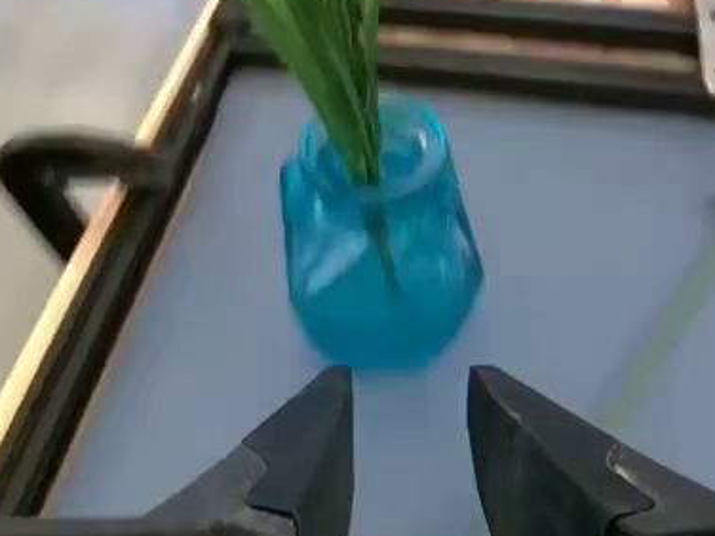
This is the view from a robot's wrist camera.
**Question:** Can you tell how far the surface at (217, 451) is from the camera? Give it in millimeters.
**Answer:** 265

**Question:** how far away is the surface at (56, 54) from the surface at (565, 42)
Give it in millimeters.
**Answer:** 1631

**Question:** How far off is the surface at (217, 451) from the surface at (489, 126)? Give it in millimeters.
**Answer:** 228

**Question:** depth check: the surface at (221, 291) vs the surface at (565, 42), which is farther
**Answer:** surface at (565, 42)

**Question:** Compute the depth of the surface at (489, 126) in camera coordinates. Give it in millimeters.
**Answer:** 353

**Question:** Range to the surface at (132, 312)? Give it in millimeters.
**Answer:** 304

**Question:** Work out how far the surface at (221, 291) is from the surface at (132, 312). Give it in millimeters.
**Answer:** 45

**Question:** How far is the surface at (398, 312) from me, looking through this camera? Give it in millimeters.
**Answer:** 220

